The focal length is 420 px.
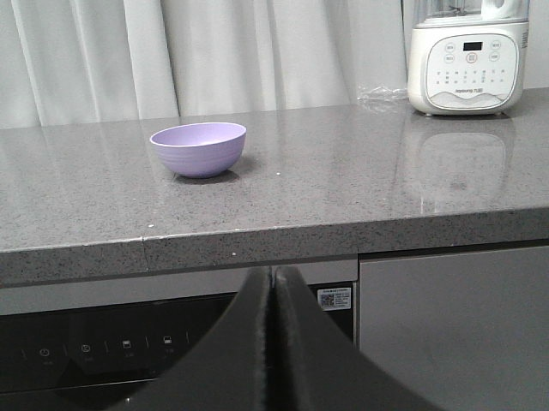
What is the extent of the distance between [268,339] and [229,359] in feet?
0.09

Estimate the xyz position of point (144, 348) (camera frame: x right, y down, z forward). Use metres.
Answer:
(-0.152, 0.185, 0.508)

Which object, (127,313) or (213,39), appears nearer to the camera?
(127,313)

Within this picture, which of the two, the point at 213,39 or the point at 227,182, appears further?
the point at 213,39

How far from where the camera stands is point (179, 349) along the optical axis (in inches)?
20.18

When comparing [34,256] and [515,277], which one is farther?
[515,277]

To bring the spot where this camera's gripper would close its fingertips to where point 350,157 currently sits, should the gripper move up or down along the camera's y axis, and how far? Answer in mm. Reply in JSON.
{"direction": "up", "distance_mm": 82}

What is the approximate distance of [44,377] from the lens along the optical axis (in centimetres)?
51.3

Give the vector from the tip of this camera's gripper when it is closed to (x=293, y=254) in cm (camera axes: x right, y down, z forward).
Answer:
(2.1, 3.6, 33.2)

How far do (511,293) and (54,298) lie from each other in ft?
1.70

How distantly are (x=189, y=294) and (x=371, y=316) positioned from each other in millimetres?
215

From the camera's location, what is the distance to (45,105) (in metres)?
1.00

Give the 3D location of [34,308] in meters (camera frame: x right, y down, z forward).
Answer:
(-0.264, 0.129, 0.476)

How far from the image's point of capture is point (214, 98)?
1.03 m

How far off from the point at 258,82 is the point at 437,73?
416mm

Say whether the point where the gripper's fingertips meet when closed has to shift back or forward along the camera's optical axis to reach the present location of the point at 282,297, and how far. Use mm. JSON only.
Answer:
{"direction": "back", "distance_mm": 21}

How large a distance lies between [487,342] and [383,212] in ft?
0.76

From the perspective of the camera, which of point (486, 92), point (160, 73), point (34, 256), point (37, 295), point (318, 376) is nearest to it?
point (318, 376)

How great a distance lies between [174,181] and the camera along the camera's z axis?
0.58 metres

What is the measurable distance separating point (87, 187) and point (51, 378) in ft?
0.80

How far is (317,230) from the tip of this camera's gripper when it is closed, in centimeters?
32.6

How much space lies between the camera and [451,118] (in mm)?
822

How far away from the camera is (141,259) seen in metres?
0.44

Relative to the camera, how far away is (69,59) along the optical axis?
38.77 inches

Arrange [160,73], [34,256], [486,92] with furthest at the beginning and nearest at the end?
1. [160,73]
2. [486,92]
3. [34,256]

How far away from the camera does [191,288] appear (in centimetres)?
48.1

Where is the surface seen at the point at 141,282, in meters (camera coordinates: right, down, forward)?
(-0.144, 0.100, 0.471)
